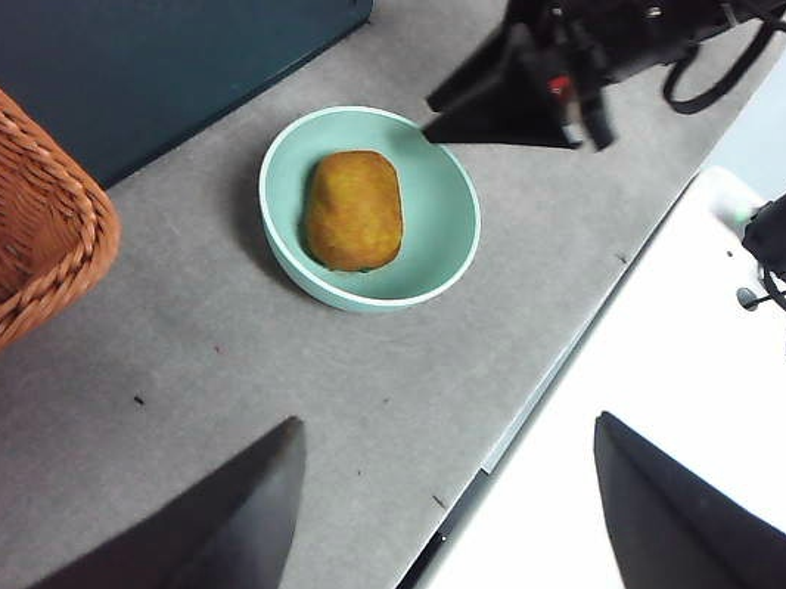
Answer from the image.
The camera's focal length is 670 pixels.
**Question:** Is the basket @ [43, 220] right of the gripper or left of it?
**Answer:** left

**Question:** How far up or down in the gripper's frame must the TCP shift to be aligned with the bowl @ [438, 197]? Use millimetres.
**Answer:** 29 mm down

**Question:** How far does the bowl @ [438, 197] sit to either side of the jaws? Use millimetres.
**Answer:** 9 mm left

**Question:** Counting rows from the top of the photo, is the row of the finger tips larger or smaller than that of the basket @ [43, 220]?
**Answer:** larger

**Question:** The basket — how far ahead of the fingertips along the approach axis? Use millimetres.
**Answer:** 187 mm

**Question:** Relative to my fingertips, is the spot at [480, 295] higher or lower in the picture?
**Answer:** higher

